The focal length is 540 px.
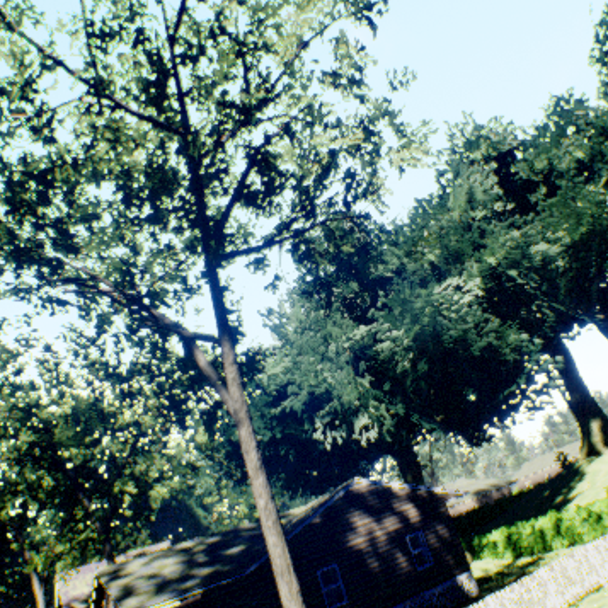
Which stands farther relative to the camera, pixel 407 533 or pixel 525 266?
pixel 525 266

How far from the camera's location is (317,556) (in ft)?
77.9

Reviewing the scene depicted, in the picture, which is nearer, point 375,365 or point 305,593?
point 305,593

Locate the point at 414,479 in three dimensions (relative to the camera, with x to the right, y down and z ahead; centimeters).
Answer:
(801, 1247, 3827)

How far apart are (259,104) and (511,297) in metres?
27.6

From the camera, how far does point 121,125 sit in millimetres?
15983

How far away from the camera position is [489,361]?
34.2 meters

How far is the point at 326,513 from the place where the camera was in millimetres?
24899

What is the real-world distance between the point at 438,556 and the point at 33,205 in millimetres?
22988

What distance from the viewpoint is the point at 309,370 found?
110ft

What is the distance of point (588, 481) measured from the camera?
38.9 meters

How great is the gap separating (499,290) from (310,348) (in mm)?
13156

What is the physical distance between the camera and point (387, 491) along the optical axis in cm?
2674

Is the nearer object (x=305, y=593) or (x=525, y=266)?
(x=305, y=593)

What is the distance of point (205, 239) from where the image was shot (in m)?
16.7

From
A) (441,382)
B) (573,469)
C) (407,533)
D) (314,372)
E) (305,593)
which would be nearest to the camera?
(305,593)

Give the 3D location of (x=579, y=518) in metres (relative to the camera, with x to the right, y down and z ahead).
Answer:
(15.09, 11.68, 28.55)

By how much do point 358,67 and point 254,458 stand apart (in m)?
14.0

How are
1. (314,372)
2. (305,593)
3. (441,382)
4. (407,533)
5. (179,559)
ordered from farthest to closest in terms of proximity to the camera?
(441,382) > (314,372) > (407,533) > (179,559) > (305,593)

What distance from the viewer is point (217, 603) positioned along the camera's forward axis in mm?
28169

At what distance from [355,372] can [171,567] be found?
60.9ft

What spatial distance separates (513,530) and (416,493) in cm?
1005

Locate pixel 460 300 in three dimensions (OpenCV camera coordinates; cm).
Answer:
(967, -21, 3255)
